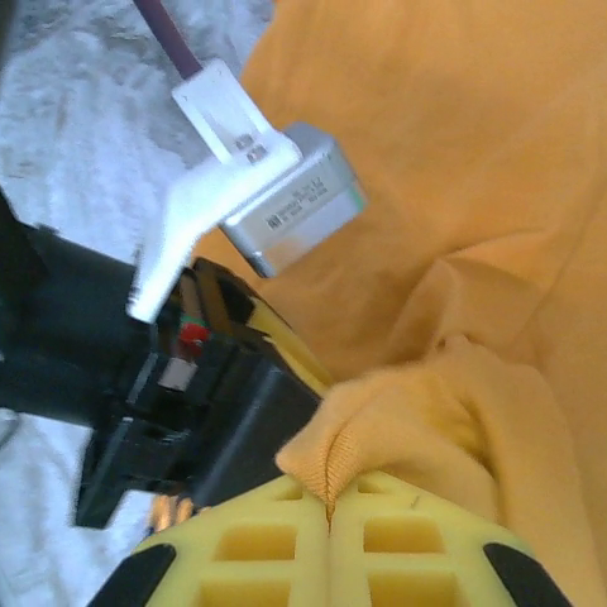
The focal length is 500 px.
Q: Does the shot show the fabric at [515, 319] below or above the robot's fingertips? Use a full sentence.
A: In the shot, the fabric at [515, 319] is above the robot's fingertips.
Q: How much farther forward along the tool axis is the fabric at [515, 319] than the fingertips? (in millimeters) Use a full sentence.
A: The forward distance from the fingertips along the gripper's axis to the fabric at [515, 319] is 136mm.
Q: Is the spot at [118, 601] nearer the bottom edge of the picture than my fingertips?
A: Yes.
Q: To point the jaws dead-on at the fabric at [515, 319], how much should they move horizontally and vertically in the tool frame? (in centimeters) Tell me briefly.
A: It's 9cm to the right and 3cm down.
